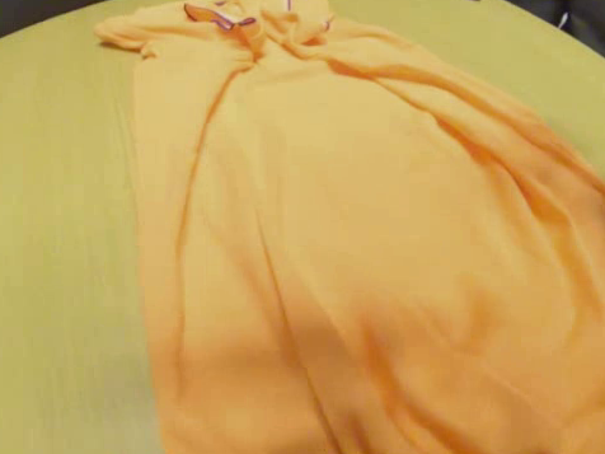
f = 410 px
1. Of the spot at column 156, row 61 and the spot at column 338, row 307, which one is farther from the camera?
spot at column 156, row 61
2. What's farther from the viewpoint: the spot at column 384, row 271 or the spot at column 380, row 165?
spot at column 380, row 165
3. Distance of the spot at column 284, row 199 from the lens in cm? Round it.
21
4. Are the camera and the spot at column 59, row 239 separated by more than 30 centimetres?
No
